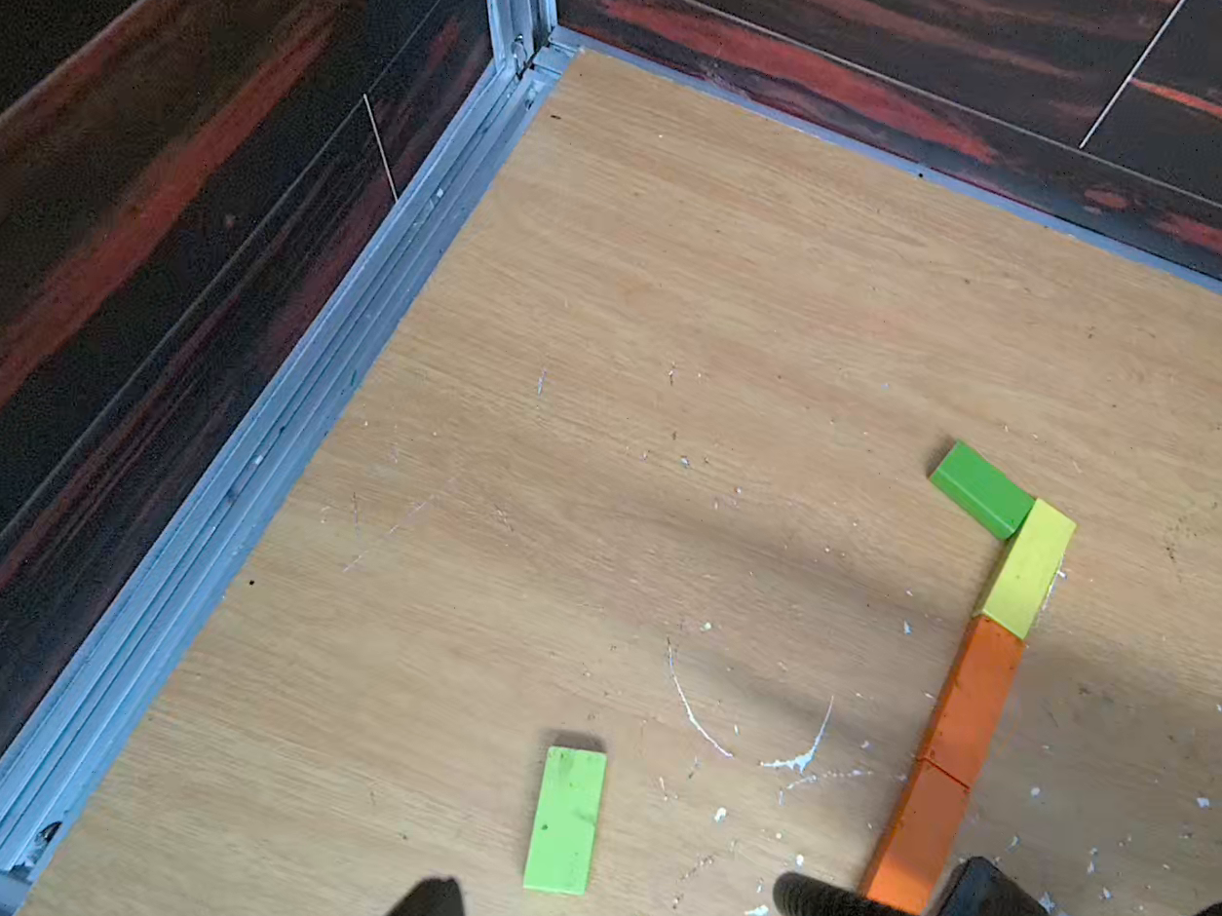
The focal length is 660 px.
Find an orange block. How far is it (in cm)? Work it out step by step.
Location: (980, 681)
Edge pixels: (945, 773), (1001, 625)
Span in the image = √((1001 - 945)² + (773 - 625)²) = 158 px
Physical span ≈ 8.8 cm
Depth = focal length × physical span / span in the image = 660 × 8.8 / 158 = 36.8 cm
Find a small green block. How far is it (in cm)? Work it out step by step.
Location: (967, 477)
Edge pixels: (943, 459), (1021, 522)
Span in the image = √((1021 - 943)² + (522 - 459)²) = 100 px
Physical span ≈ 6.0 cm
Depth = focal length × physical span / span in the image = 660 × 6.0 / 100 = 39.6 cm
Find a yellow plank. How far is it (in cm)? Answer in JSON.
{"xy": [1032, 554], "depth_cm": 40.7}
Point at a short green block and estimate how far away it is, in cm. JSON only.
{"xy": [577, 770], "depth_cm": 32.7}
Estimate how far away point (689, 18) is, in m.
0.530
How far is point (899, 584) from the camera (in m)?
0.401
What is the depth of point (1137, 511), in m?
0.443
